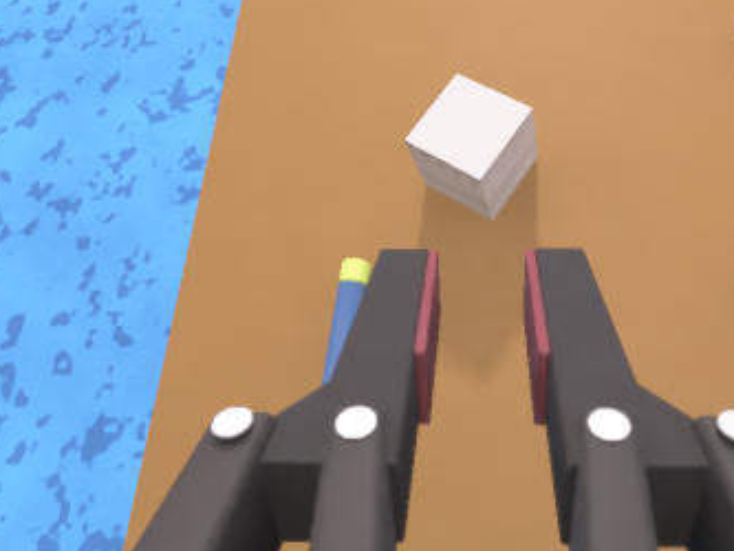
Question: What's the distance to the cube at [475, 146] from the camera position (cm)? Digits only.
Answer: 18.7

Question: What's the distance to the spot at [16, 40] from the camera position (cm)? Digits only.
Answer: 33.0

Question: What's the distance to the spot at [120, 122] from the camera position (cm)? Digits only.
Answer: 28.7

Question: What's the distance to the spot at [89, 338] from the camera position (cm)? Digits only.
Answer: 24.9

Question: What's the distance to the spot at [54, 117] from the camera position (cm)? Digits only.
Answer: 30.0

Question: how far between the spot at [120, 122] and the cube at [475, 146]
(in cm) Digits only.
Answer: 17.7

